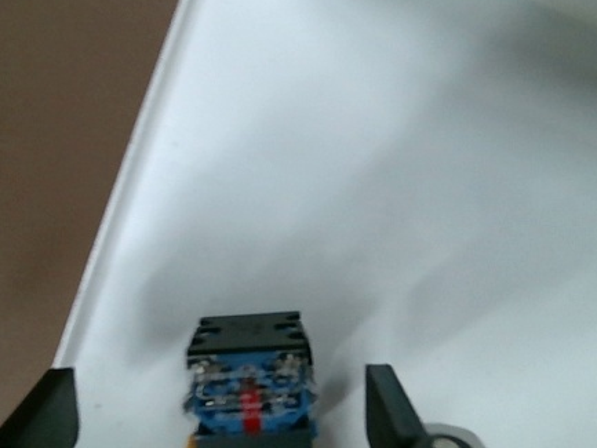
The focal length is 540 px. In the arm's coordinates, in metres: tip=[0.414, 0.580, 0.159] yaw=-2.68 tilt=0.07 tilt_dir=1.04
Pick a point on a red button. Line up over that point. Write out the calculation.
Red button: pixel (250, 397)
Going straight down, the gripper lands at: (226, 361)
Gap right in the picture ≈ 0.009 m
Gap up in the picture ≈ -0.008 m
Picture right, in the arm's axes = (cos(yaw), sin(yaw)) = (cos(-2.68), sin(-2.68)) = (-0.895, -0.445)
Picture up, in the arm's axes = (-sin(yaw), cos(yaw)) = (0.445, -0.895)
Move = gap right * picture right + gap up * picture up = 0.009 * (-0.895, -0.445) + (-0.008) * (0.445, -0.895) = (-0.012, 0.003) m
Goal = tip + move = (0.414, 0.580) + (-0.012, 0.003) = (0.402, 0.583) m
Distance to move = sqrt((-0.012)^2 + 0.003^2) = 0.012 m
Lined up before moving (within 0.02 m)? 0.012 < 0.02, so yes
